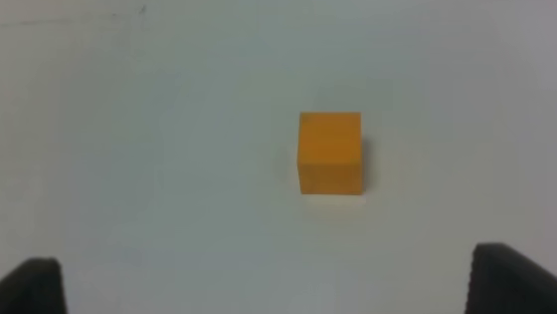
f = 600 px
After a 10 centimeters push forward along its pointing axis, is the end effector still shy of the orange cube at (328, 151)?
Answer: yep
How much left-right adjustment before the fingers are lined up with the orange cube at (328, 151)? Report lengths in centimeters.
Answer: right by 6.0
